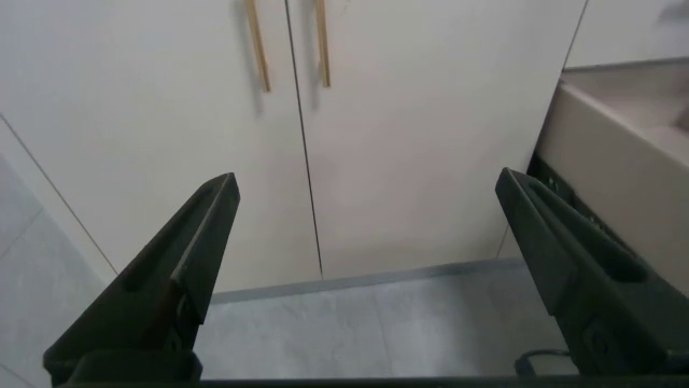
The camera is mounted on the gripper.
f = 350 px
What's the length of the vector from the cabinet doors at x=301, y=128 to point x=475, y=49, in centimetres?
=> 26.8
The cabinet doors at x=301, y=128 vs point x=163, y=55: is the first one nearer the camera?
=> No
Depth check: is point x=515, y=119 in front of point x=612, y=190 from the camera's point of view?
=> No
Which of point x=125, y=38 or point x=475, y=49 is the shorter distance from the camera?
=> point x=125, y=38
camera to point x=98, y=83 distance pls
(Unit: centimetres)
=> 44.5
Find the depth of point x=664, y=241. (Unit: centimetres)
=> 43.0
